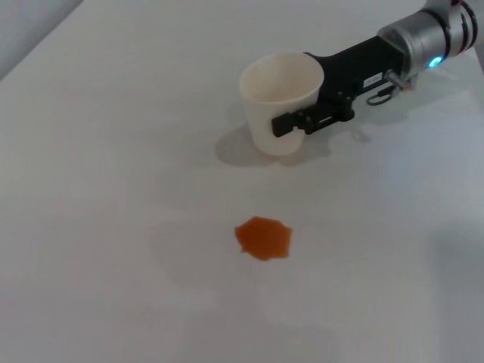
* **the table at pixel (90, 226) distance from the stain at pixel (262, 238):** 15.1cm
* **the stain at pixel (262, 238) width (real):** 4.7cm
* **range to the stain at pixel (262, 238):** 39.9cm
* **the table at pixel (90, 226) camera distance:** 40.6cm
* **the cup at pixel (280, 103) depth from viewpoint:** 40.7cm
